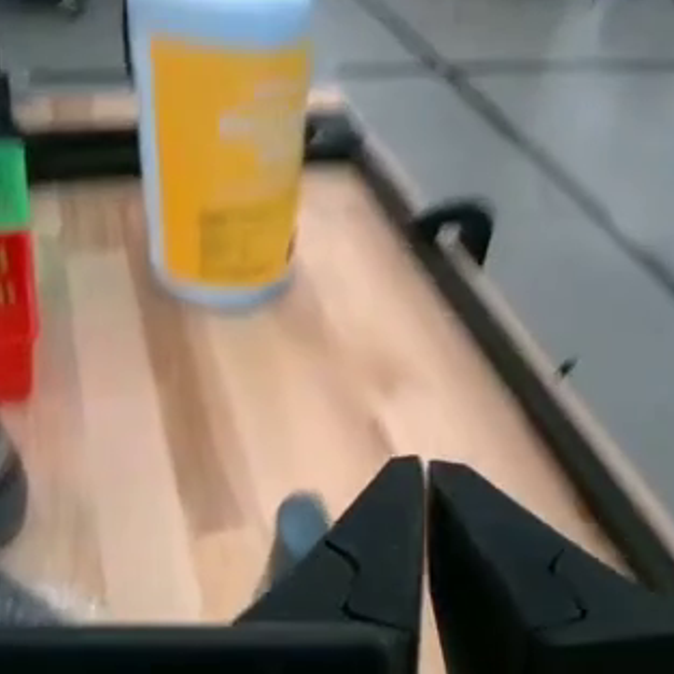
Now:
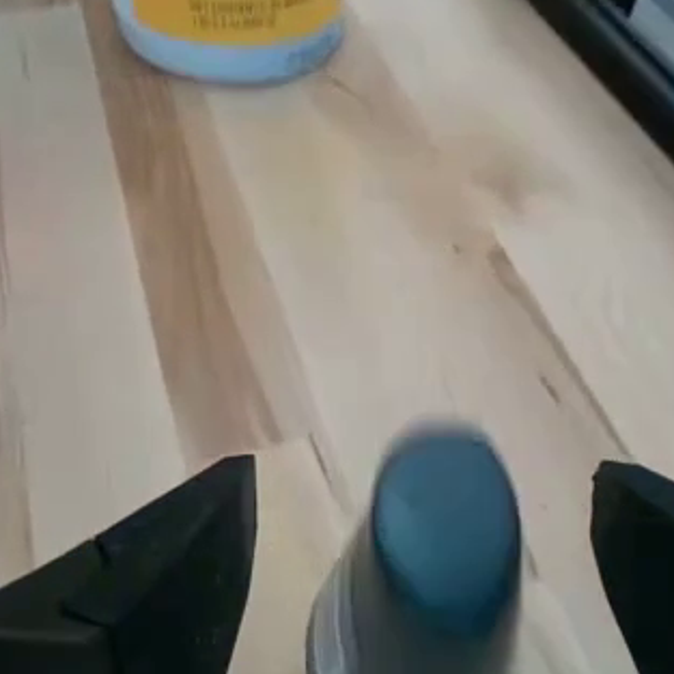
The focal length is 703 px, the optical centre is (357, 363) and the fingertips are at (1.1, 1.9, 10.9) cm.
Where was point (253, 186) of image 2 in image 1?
[232, 377]
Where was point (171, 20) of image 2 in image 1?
[188, 274]
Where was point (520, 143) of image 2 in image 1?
[397, 353]
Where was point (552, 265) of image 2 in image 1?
[408, 432]
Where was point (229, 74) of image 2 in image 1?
[220, 303]
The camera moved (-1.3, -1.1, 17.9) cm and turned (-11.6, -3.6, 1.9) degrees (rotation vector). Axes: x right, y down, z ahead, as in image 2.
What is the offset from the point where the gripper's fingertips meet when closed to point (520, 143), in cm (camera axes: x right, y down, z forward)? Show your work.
Match in image 1: (397, 353)
Lens distortion: small
Corrected for the turn = (397, 353) rotated by (11.6, 3.6, -1.9) degrees = (440, 206)
Parallax in x = 440 - 520 = -80 px
Pixels from centre = 440 - 357 = 83 px
Depth = (focal length * move right - pixels from centre * move ahead) / parallax = (703 * (-1.3) - 83 * 17.9) / (-80) = (-913.9 - 1485.7) / (-80) = -2399.6 / (-80) = 30.0 cm
Right of the camera = (x - centre x) * depth / focal length = (520 - 357) * 30.0 / 703 = 7.0 cm
Down from the camera = (y - centre y) * depth / focal length = (143 - 363) * 30.0 / 703 = -9.4 cm
Offset = (right, down, depth) - fingertips = (7.0, -9.4, 30.0) - (1.1, 1.9, 10.9) = (5.9, -11.3, 19.1) cm
If I closed now, would that point be between the fingertips? no
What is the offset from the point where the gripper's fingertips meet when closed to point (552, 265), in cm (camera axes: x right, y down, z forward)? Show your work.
Match in image 1: (408, 432)
Lens distortion: small
Corrected for the turn = (408, 432) rotated by (11.6, 3.6, -1.9) degrees = (453, 287)
Parallax in x = 453 - 552 = -99 px
Pixels from centre = 453 - 357 = 96 px
Depth = (focal length * move right - pixels from centre * move ahead) / parallax = (703 * (-1.3) - 96 * 17.9) / (-99) = (-913.9 - 1718.4) / (-99) = -2632.3 / (-99) = 26.6 cm
Right of the camera = (x - centre x) * depth / focal length = (552 - 357) * 26.6 / 703 = 7.4 cm
Down from the camera = (y - centre y) * depth / focal length = (265 - 363) * 26.6 / 703 = -3.7 cm
Offset = (right, down, depth) - fingertips = (7.4, -3.7, 26.6) - (1.1, 1.9, 10.9) = (6.3, -5.6, 15.7) cm
If I closed now, would that point be between the fingertips? no
